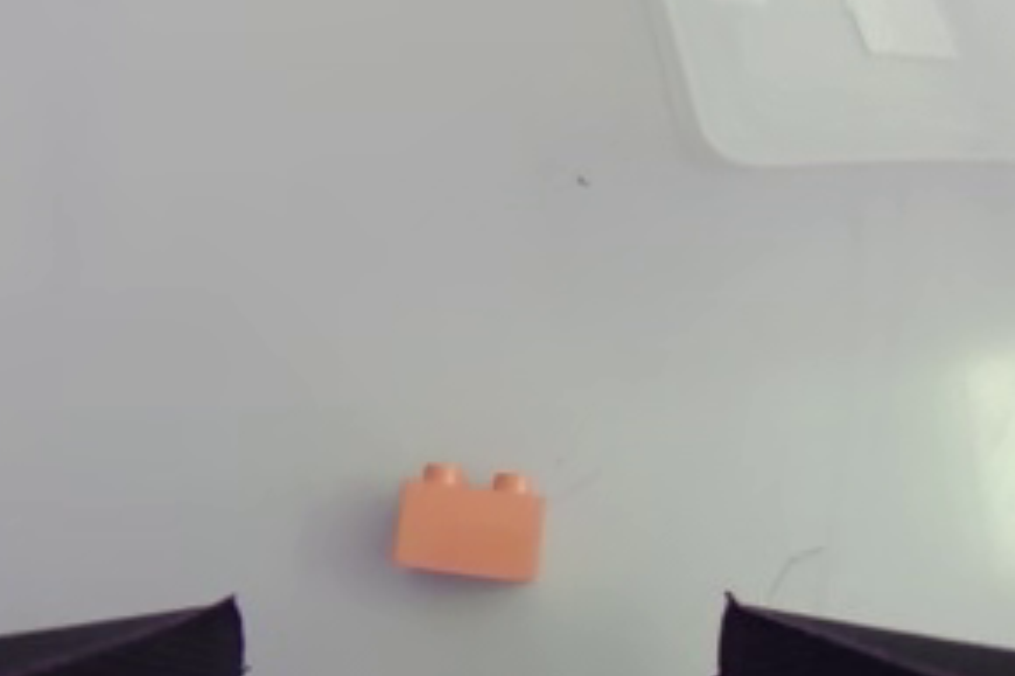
Prompt: how far is it the orange brick at (x=474, y=530) to the container at (x=932, y=22)
Response: Looks like 24.4 cm.

Prompt: Is the orange brick small enough across to fit a 1 cm opening?
Response: Nope.

Prompt: Give me a length estimate for the orange brick.
Response: It measures roughly 3.1 cm.

Prompt: Find which of the container and the orange brick lies farther from the camera.
Response: The container is the more distant one.

